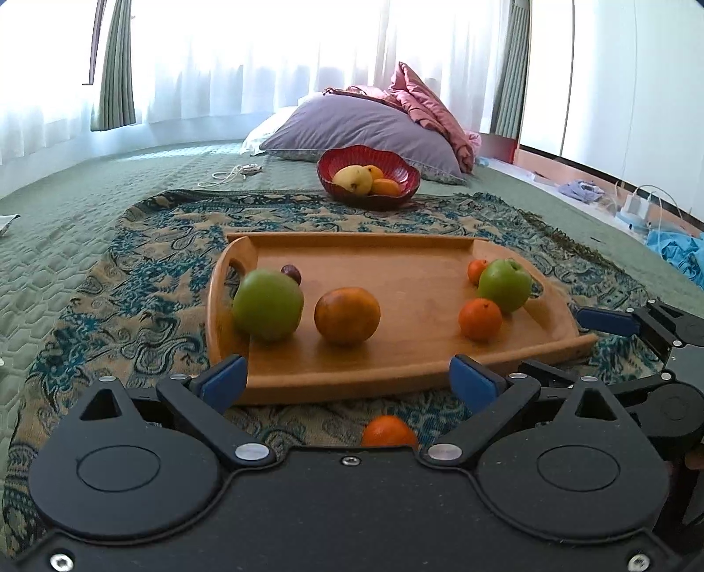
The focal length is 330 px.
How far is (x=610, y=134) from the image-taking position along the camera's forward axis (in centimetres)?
98.5

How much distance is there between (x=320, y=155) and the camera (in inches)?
40.31

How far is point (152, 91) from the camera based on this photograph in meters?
1.289

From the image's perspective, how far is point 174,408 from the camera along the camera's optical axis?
0.073 meters

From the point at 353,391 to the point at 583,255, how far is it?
561mm

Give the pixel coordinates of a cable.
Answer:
[233, 171]

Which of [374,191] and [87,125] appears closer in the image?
[374,191]

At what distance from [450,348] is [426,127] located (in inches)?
38.50

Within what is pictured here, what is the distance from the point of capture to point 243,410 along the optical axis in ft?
0.677

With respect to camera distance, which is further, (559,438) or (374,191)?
(374,191)

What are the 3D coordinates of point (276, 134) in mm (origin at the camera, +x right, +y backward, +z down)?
(-253, -1025, -485)

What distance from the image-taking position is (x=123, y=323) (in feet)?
0.864

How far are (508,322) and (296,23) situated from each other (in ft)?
5.602

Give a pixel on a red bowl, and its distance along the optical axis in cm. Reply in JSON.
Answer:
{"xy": [407, 185], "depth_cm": 67.2}

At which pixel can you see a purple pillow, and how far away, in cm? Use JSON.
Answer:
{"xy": [352, 127], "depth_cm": 100.1}

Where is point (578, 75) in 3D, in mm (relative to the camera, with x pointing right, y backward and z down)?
(1092, -1054, -966)

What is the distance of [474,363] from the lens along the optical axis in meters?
0.120

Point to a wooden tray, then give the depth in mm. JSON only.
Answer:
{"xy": [352, 240], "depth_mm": 433}

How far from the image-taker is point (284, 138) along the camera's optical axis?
1025mm

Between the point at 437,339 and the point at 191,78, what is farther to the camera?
the point at 191,78

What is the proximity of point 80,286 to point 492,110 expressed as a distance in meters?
2.073

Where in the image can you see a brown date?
(292, 273)
